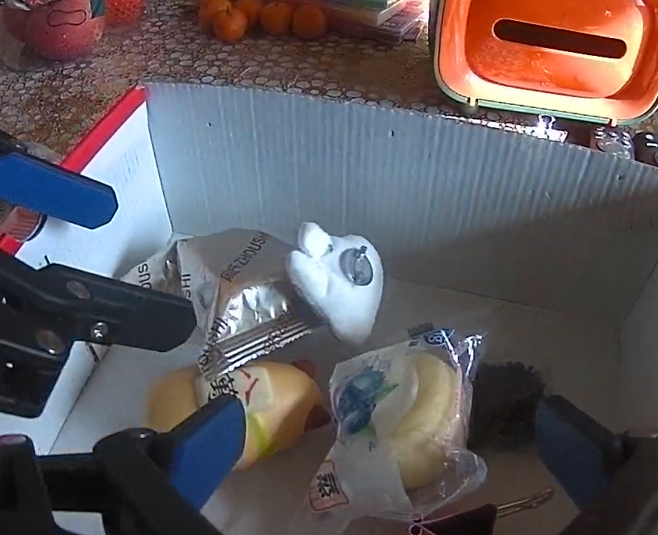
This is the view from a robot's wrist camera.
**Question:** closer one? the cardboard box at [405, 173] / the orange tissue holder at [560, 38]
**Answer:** The cardboard box

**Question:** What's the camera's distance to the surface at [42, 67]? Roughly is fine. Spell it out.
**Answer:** Fifty-three centimetres

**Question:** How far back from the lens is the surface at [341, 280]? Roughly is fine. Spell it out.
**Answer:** Twenty-six centimetres

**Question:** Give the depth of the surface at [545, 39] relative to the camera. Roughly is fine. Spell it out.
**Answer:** Thirty-seven centimetres

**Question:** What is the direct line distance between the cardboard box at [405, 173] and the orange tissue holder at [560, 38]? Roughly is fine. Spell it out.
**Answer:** Twenty centimetres

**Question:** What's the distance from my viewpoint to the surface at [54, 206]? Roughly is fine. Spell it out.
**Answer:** Twenty centimetres

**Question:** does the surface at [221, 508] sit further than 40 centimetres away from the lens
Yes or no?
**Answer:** No

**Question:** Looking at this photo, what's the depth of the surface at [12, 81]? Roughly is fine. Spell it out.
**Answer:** Fifty-one centimetres

